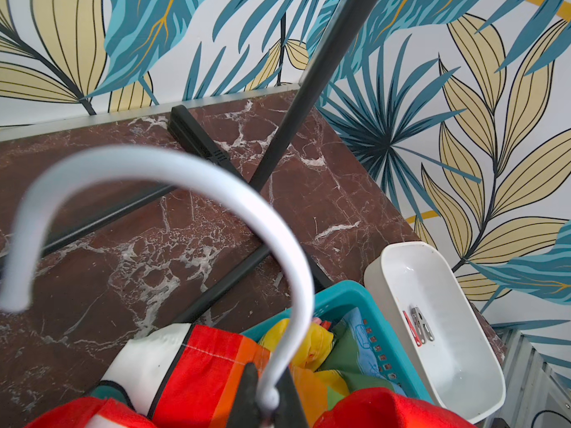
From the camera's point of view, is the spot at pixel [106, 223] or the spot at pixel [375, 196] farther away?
The spot at pixel [375, 196]
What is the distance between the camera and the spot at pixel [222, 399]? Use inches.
7.4 in
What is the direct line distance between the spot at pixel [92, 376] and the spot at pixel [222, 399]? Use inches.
7.5 in
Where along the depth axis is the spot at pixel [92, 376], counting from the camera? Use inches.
11.0 in
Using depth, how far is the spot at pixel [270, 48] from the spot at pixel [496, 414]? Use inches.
30.5 in
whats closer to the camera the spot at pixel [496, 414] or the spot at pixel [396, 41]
The spot at pixel [496, 414]
